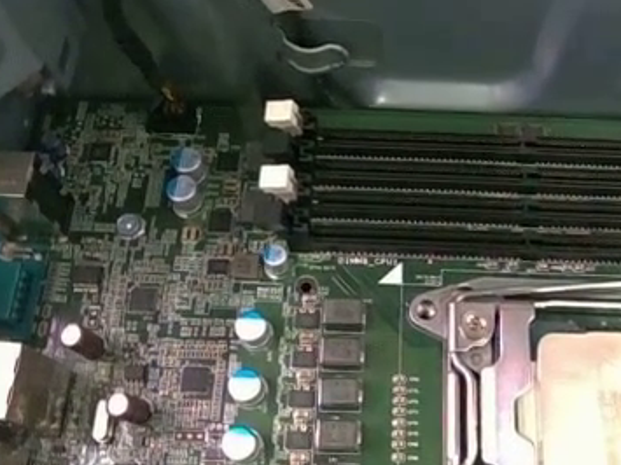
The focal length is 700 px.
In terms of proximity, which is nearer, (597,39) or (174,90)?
(597,39)

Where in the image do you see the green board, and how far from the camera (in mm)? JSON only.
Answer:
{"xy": [362, 263], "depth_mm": 189}

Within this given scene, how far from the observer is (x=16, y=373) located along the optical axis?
0.511 feet

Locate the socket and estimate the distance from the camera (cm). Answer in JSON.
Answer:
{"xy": [488, 418], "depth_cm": 16.5}

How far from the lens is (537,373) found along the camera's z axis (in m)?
0.167

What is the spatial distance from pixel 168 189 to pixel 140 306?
32 mm

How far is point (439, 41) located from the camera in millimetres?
184

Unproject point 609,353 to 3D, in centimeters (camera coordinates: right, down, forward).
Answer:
(7.5, 3.1, 16.6)

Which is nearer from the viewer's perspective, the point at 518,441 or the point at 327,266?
the point at 518,441

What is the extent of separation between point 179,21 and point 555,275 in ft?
0.389

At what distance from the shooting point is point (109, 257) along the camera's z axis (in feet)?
0.642

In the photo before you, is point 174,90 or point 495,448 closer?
point 495,448

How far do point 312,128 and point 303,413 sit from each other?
7.7 cm

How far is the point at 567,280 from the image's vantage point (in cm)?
18.0

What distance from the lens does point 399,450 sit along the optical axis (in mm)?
169

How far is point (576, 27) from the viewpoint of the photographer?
17.1cm

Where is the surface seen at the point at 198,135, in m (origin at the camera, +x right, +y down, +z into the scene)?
(-0.032, -0.028, 0.209)

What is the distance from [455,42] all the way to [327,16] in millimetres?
35

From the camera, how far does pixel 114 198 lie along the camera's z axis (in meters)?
0.202
